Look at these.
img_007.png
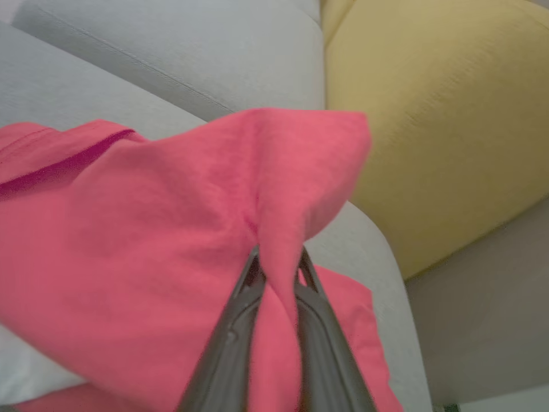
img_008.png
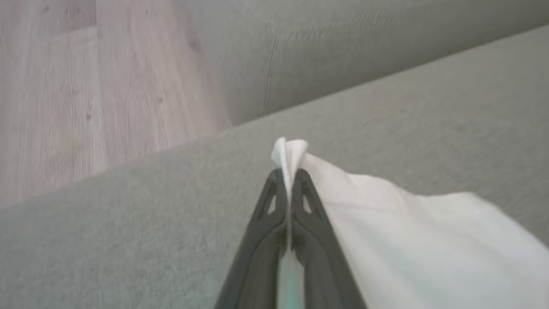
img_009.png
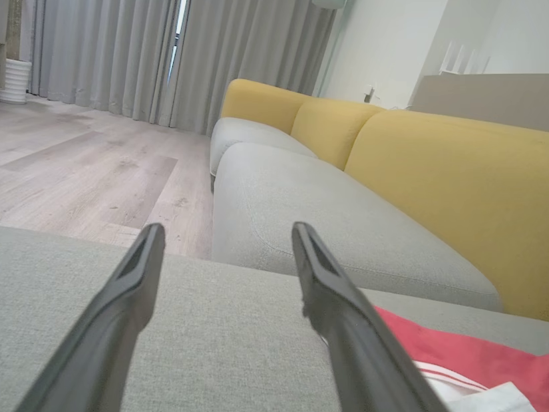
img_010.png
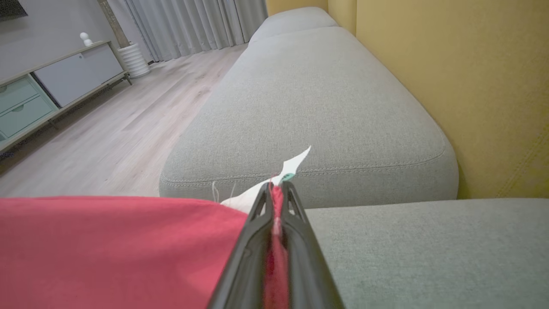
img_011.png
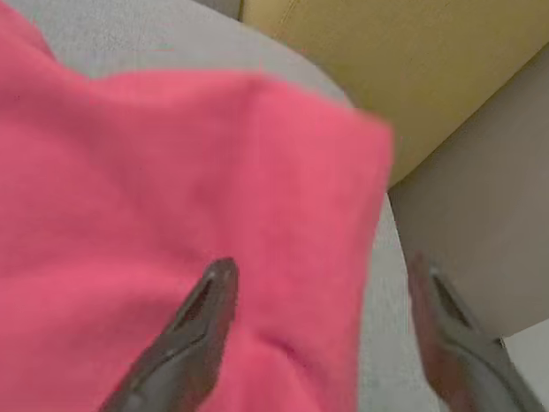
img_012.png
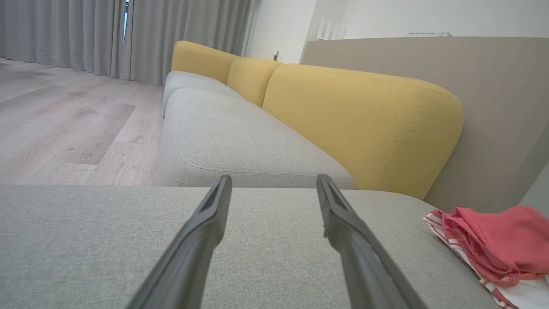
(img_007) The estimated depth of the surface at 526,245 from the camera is 17.9 in.
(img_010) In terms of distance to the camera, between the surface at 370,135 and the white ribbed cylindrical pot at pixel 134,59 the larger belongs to the white ribbed cylindrical pot at pixel 134,59.
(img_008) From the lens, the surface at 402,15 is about 11.7 in away.
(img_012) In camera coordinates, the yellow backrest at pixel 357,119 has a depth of 31.0 in.
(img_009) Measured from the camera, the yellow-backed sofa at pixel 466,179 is 37.8 in away.
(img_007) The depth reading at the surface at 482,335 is 18.0 in.
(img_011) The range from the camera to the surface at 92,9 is 12.1 in.
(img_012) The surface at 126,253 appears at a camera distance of 7.1 in.
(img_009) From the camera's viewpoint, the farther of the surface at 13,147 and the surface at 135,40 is the surface at 135,40.
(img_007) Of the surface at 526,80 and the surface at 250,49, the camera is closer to the surface at 526,80.
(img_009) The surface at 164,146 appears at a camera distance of 97.6 in.
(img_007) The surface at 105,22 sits 17.8 in from the camera.
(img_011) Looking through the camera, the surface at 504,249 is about 19.2 in away.
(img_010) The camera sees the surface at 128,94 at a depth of 84.5 in.
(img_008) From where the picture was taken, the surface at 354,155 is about 6.4 in away.
